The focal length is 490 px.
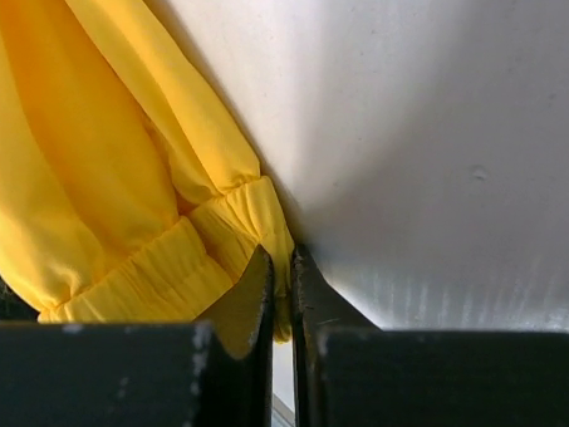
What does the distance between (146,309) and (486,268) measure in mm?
96

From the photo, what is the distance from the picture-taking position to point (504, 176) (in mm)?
85

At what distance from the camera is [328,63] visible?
0.098m

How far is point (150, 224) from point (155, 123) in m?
0.031

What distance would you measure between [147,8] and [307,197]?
0.066 m

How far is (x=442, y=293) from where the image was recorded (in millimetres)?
118

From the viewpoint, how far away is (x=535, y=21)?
0.214 feet

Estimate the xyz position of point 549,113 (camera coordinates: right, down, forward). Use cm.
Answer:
(3.9, -1.5, 7.2)

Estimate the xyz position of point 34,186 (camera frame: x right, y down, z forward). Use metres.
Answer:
(-0.070, -0.008, 0.137)

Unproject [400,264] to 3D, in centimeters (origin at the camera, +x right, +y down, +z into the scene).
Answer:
(2.8, 1.2, 12.4)

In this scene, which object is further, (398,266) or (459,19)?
(398,266)

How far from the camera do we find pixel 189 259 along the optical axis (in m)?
0.155

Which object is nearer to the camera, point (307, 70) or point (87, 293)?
point (307, 70)

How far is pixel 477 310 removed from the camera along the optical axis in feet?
0.372

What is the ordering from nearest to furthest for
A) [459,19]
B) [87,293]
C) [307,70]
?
[459,19], [307,70], [87,293]

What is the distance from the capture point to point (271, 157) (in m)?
0.135

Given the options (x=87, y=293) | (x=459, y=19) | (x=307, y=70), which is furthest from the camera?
(x=87, y=293)

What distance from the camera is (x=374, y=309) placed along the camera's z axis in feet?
0.480

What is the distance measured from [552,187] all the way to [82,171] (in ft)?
0.407

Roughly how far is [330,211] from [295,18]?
0.053 m

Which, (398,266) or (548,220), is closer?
(548,220)

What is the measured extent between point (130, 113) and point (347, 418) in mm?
137

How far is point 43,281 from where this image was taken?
139 mm
